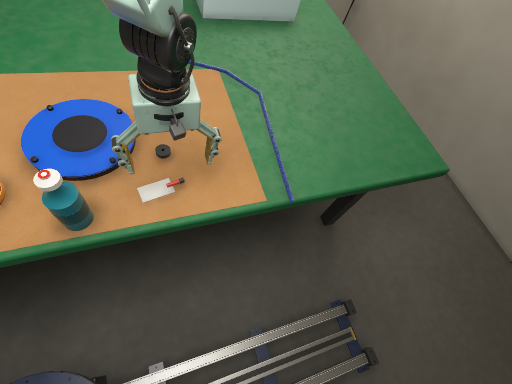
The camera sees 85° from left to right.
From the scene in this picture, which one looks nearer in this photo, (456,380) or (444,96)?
(456,380)

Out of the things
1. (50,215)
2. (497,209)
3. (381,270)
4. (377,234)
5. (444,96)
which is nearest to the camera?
(50,215)

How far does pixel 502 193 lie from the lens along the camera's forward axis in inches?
71.29

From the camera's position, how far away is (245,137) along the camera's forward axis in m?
0.947

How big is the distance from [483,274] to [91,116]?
2.236m

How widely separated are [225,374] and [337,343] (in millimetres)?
541

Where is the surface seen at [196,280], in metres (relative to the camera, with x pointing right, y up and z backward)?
(-0.292, -0.435, -1.373)

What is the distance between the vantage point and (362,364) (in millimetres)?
1299

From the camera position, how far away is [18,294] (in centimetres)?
119.5

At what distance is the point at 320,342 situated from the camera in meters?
1.322

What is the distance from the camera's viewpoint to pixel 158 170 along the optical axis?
0.812m

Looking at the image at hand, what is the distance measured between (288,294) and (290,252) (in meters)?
0.225

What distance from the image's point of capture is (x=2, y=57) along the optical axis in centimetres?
90.6

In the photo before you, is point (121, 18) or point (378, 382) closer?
point (121, 18)

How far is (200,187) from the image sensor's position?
2.665 feet

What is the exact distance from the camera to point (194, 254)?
1.434 meters

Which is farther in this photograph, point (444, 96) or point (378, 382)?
point (444, 96)

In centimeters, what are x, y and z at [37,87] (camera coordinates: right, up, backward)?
(-68.2, 32.6, -87.2)

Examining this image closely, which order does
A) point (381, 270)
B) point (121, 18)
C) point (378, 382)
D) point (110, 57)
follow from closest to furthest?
point (121, 18)
point (110, 57)
point (378, 382)
point (381, 270)

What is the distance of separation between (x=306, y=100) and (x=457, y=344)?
4.934 feet

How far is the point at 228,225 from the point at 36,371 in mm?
983

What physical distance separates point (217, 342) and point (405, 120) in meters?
1.269

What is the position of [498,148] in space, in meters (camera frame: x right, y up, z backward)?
(1.553, 0.279, -1.790)
